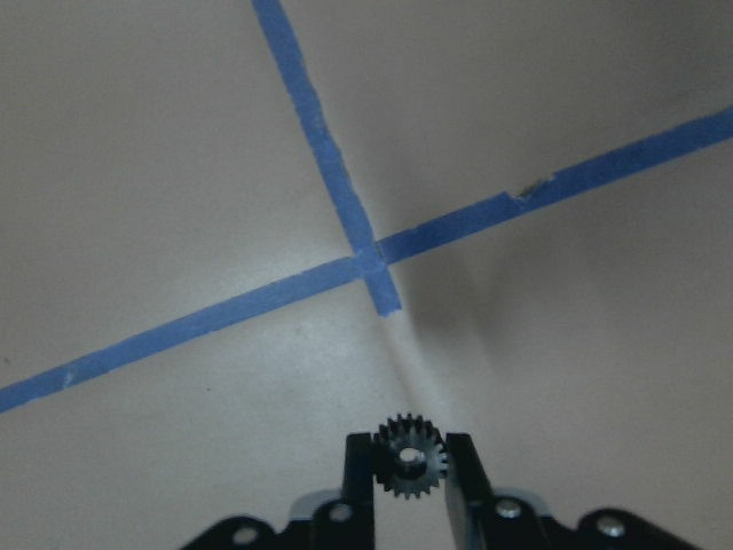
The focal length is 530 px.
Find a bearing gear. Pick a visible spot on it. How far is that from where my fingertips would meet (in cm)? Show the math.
Where the fingertips would meet: pixel (407, 466), depth: about 16.0 cm
Bearing gear: pixel (410, 449), depth: about 15.8 cm
Forward = object depth - fingertip depth = 15.8 - 16.0 = -0.2 cm
Right of the fingertips: about 0.1 cm
Down from the fingertips: about -0.6 cm
Distance = sqrt(forward^2 + right^2 + down^2) = sqrt((-0.2)^2 + 0.1^2 + (-0.6)^2) = 0.6 cm
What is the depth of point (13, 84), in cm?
20.2
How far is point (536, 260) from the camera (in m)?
0.192
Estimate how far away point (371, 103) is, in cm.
18.7
